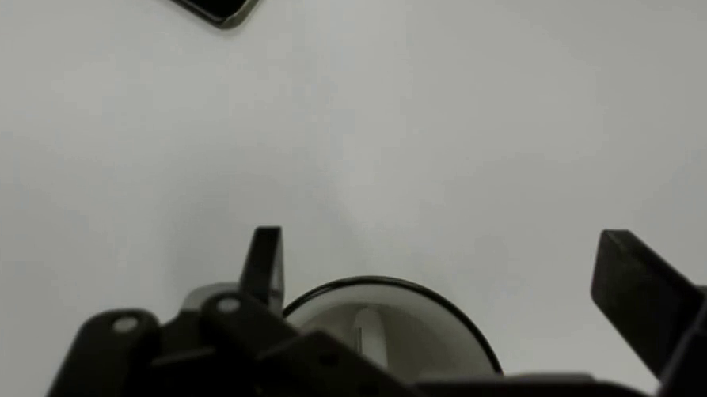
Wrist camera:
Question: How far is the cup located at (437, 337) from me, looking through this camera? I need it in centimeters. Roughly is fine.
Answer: 23

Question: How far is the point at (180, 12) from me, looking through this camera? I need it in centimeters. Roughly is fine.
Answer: 31

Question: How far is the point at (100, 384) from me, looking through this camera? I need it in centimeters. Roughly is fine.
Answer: 9

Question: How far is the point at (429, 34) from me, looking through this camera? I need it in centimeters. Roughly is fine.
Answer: 33

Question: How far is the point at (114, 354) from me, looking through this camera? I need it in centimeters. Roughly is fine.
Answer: 10

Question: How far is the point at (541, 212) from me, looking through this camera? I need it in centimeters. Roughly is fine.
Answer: 32

